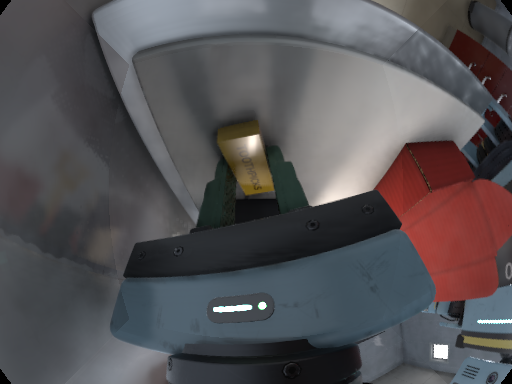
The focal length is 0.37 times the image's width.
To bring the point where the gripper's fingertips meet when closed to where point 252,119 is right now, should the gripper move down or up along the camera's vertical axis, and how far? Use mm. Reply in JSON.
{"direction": "up", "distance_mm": 24}

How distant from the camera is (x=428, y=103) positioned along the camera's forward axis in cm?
10.0

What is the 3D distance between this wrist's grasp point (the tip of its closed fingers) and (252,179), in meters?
0.014

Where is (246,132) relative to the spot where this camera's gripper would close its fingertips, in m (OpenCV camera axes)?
(-0.002, -0.013, -0.038)

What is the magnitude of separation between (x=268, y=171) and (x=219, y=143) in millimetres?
48

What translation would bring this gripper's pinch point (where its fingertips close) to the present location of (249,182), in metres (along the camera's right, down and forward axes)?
(-0.001, 0.016, 0.008)

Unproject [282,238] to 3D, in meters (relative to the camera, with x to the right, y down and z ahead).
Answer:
(0.009, 0.015, 0.059)

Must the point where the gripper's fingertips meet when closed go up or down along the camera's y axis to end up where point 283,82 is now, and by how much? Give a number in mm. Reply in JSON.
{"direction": "up", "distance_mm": 39}

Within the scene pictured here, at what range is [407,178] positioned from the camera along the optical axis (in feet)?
0.504

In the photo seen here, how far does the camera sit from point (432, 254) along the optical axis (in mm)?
197

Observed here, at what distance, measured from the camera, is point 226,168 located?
13.3 centimetres

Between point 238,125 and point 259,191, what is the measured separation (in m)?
0.073

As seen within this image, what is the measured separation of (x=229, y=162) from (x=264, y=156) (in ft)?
0.084

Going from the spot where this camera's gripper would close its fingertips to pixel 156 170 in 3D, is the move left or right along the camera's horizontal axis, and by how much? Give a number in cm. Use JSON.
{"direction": "left", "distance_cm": 9.5}

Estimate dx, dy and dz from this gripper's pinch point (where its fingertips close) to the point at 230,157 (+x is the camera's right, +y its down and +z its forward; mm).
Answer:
(-13, 0, -23)

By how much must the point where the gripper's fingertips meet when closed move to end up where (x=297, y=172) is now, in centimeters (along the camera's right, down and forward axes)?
(4.5, 0.5, 2.8)

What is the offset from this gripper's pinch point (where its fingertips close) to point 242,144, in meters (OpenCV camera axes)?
(-0.004, -0.007, -0.033)

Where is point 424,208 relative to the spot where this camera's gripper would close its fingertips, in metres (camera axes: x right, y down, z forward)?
(0.281, 0.051, 0.068)

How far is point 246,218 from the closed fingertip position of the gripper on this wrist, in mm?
72

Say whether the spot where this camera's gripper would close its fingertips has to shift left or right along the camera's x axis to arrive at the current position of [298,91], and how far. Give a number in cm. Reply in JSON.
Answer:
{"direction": "right", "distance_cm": 3.0}
